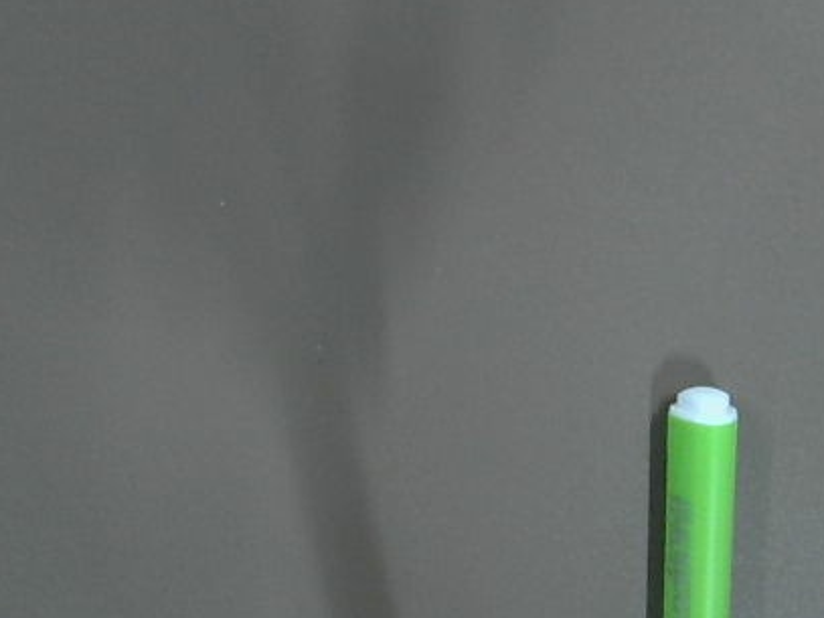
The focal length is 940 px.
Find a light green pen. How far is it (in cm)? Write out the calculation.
Pixel: (703, 418)
Endpoints: (664, 569), (729, 571)
Apparent size = √((729 - 664)² + (571 - 569)²) = 65 px
Real size ≈ 1.5 cm
Distance = focal length · real size / apparent size = 940 · 1.5 / 65 = 21.7 cm
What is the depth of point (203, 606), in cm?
24.1
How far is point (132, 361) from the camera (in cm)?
23.3
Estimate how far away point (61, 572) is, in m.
0.24
